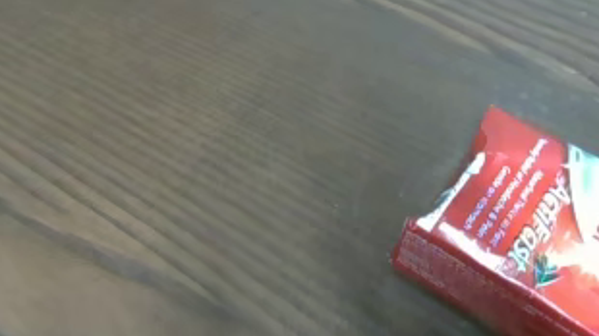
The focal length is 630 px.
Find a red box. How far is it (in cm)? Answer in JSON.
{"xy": [551, 248], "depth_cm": 20.2}
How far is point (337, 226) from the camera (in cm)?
24.7
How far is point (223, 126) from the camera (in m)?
0.279
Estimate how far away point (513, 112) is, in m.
0.285
